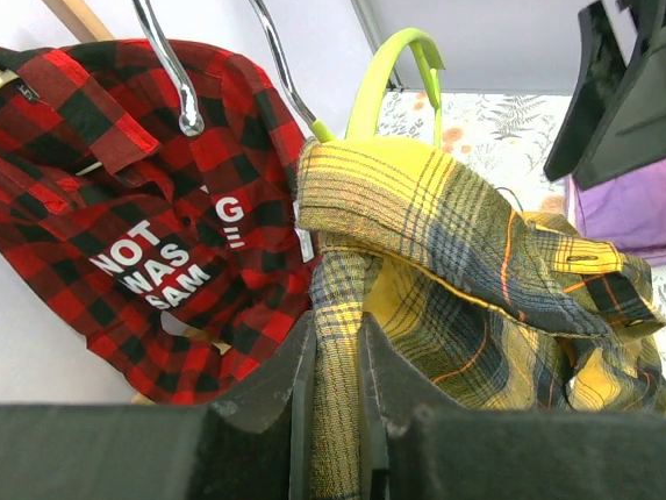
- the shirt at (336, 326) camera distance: 12 centimetres
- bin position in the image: not in frame
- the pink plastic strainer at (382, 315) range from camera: not in the image
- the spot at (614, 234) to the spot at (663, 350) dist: 16 centimetres
